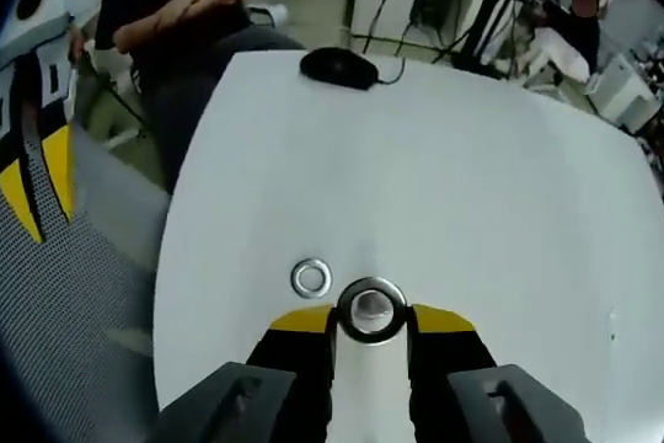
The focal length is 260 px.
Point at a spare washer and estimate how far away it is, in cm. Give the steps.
Pixel: (311, 277)
Opposite edges: (290, 278), (331, 278)
Apparent span = 331 - 290 = 41 px
Physical span ≈ 3.7 cm
Distance from the camera = focal length * physical span / apparent span = 260 * 3.7 / 41 = 23.5 cm
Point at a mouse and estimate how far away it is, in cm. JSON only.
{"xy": [338, 67], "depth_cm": 32.5}
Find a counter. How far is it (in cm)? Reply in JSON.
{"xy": [492, 217], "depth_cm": 27.7}
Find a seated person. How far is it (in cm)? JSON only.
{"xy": [180, 4], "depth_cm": 45.3}
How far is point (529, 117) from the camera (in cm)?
38.6
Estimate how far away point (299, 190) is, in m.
0.260
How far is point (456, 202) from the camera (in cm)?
27.9
